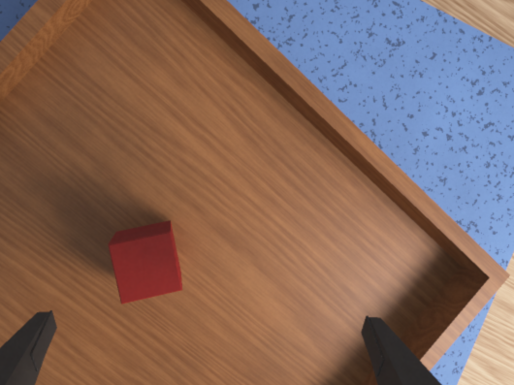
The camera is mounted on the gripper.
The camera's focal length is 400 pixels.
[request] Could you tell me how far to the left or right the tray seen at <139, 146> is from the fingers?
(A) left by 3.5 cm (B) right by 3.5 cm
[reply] (A)
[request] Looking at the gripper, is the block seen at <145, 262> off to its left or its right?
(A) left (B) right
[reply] (A)
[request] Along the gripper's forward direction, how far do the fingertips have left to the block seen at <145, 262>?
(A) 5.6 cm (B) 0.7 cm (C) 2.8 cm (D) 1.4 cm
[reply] (C)
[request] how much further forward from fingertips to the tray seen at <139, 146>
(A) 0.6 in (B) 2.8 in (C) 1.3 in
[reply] (B)
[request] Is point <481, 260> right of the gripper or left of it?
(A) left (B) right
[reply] (B)
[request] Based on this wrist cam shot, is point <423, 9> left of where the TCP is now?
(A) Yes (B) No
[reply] (B)
